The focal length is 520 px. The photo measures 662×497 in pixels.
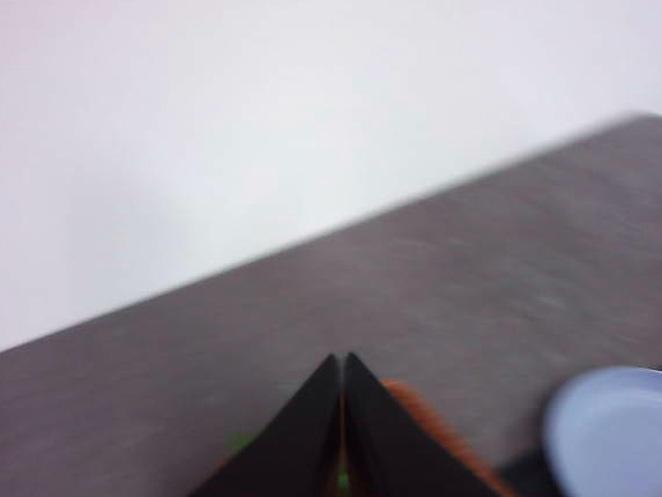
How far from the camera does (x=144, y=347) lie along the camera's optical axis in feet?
2.114

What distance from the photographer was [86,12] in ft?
1.698

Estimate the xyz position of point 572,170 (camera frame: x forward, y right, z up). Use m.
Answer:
(0.888, 0.412, 0.133)

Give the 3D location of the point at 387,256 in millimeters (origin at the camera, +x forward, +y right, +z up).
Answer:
(747, 81, -11)

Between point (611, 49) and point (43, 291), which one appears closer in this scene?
point (43, 291)

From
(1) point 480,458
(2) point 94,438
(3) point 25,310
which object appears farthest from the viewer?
(3) point 25,310

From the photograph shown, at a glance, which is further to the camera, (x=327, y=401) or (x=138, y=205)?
(x=138, y=205)

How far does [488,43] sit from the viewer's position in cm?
77.1

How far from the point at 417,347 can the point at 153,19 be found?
455 millimetres

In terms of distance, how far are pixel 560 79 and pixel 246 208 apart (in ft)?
1.900

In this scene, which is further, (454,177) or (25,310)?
(454,177)

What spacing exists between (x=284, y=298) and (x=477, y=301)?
0.813 ft

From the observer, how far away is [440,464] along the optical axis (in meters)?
0.076

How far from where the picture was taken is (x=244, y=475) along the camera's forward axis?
0.247ft

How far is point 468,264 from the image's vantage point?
28.18 inches

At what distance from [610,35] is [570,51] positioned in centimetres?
9.3

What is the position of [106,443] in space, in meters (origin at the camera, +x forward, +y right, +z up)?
(0.540, -0.226, -0.196)

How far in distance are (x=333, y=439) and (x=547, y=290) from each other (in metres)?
0.617

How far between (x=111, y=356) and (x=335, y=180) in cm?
37.5

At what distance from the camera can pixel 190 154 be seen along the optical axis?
63.9 centimetres

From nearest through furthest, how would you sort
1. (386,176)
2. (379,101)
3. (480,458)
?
(480,458)
(379,101)
(386,176)

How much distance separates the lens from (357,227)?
81.3 centimetres

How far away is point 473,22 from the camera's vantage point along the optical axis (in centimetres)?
74.0
